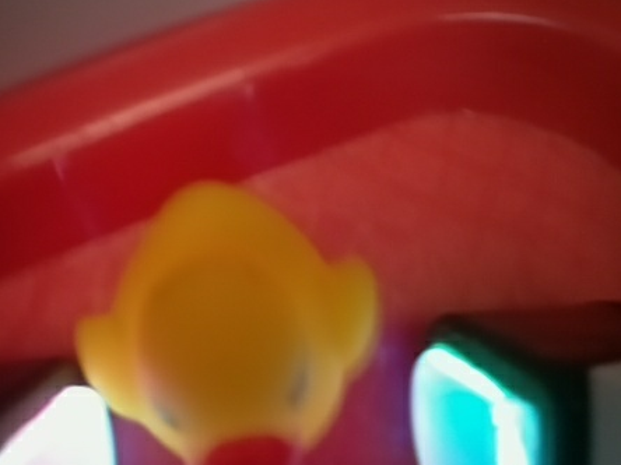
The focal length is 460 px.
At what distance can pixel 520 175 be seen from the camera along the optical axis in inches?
2.94

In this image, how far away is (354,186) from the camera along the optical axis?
7.0 centimetres

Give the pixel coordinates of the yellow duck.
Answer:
(232, 330)

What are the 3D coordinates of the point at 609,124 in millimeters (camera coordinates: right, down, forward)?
(46, -17, 73)

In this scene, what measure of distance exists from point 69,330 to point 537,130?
0.078 meters

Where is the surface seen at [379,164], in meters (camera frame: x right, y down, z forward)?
(0.011, -0.010, 0.071)

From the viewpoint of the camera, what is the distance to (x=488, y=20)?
0.209 ft

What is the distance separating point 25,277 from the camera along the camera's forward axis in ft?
0.200

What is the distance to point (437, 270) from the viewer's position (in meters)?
0.071

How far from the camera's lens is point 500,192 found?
0.074 m

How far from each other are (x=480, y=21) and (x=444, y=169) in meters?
0.021

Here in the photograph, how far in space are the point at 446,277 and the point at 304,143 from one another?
29mm

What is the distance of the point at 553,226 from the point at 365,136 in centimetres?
3.2

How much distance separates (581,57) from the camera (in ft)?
0.221

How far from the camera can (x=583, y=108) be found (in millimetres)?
73
